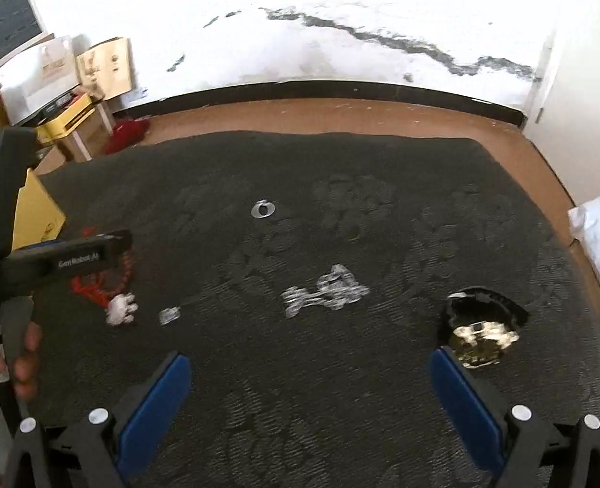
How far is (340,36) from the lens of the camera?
3.717ft

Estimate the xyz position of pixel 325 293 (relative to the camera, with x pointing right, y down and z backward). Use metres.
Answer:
(0.021, 0.041, -0.241)

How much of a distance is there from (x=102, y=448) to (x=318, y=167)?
338 millimetres

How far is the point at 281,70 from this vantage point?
1.301 m

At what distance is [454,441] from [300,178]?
0.302 m

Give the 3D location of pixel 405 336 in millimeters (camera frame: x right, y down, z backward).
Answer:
(83, 72, -212)

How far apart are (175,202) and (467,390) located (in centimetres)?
33.6

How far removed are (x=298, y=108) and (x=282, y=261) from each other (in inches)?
50.57

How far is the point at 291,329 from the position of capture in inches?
8.79

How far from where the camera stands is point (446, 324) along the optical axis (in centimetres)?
19.6

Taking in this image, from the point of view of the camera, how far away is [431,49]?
110.6 centimetres

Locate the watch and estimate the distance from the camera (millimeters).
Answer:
(481, 326), 171 millimeters

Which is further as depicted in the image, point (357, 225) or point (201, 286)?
point (357, 225)

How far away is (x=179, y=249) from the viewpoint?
280 mm

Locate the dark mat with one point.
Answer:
[357,174]

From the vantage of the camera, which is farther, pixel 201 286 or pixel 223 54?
pixel 223 54

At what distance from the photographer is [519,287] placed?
0.748 ft

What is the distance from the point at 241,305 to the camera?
239 mm
